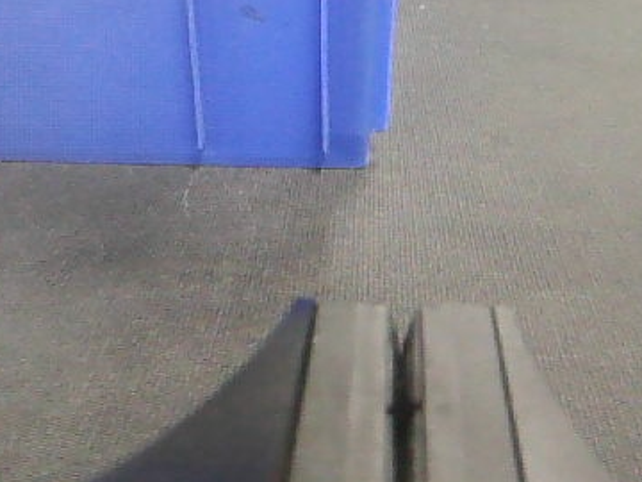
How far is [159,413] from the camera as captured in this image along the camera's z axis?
311mm

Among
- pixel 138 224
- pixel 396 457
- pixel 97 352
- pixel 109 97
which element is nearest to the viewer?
pixel 396 457

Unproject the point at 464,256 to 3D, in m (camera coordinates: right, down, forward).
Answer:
(0.066, 0.007, 0.406)

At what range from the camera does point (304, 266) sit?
394mm

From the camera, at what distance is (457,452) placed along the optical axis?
0.088 m

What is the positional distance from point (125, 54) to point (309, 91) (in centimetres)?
9.4

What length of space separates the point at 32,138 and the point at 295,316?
39.7 cm

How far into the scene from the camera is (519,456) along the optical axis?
91 mm

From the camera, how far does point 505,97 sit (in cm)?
59.6

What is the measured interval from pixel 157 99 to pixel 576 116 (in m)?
0.275

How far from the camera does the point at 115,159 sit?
0.483 m

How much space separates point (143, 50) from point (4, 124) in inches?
3.39

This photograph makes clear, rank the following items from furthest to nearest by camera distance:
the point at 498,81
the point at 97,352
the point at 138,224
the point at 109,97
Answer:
the point at 498,81 → the point at 109,97 → the point at 138,224 → the point at 97,352

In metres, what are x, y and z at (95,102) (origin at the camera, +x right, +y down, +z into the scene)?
(-0.116, -0.072, 0.464)

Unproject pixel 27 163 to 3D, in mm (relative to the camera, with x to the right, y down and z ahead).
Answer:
(-156, -42, 484)

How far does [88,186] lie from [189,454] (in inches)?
15.17

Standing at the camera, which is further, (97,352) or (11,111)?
(11,111)

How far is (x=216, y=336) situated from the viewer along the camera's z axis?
349 millimetres

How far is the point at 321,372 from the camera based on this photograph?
10.0cm

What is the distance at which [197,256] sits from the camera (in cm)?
40.2

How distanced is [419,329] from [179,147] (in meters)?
0.383

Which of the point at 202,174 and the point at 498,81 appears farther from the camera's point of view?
the point at 498,81

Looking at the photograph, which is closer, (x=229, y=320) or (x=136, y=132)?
(x=229, y=320)
